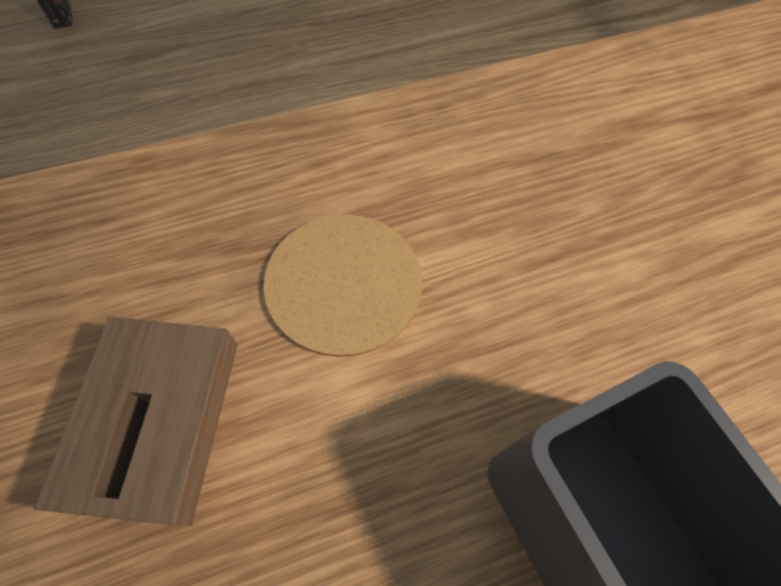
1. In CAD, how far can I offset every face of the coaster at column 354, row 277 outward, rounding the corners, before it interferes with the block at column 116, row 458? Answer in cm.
around 2.4 centimetres
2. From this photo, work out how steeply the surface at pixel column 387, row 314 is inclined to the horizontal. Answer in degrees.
around 0°
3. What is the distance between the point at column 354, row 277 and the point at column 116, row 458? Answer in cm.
around 15.4 centimetres
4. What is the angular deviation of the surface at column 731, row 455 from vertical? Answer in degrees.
around 0°
